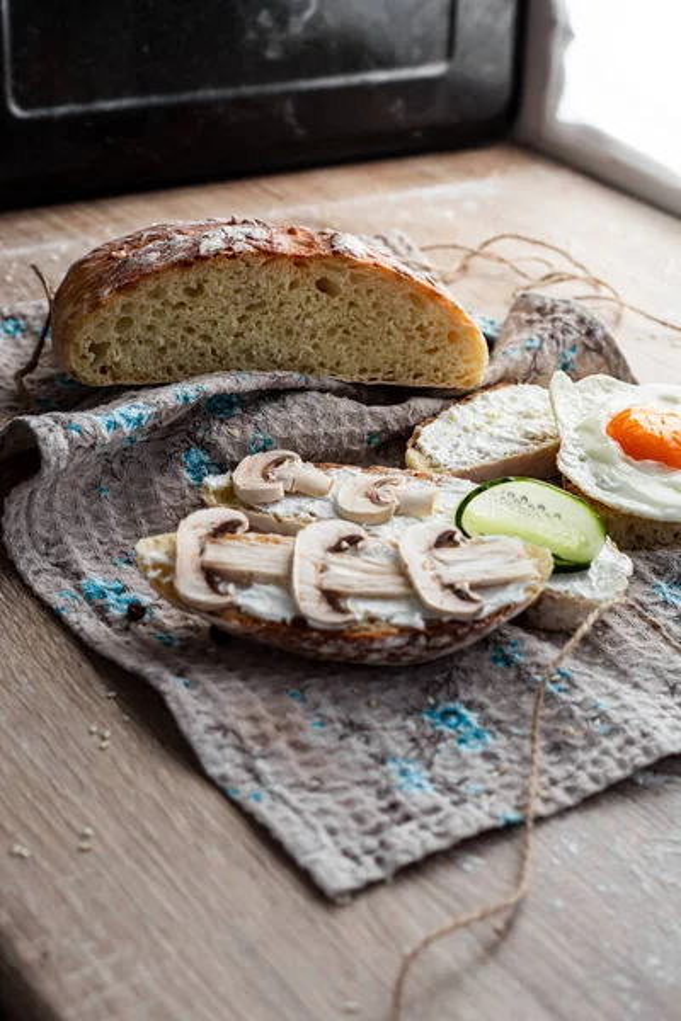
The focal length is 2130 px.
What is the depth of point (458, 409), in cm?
90.9
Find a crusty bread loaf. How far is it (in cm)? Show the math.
Pixel: (257, 310)
Edge pixels: (57, 296), (479, 330)
Apparent size = √((479 − 57)² + (330 − 296)²) = 423 px
Physical size ≈ 17.8 cm
Depth = focal length × physical size / apparent size = 2130 × 17.8 / 423 = 89.6 cm
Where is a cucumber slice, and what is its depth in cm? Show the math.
Pixel: (535, 519)
Edge pixels: (465, 497), (605, 540)
Apparent size = √((605 − 465)² + (540 − 497)²) = 146 px
Physical size ≈ 5.5 cm
Depth = focal length × physical size / apparent size = 2130 × 5.5 / 146 = 80.2 cm
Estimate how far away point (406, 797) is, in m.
0.724
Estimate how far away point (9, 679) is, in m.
0.771
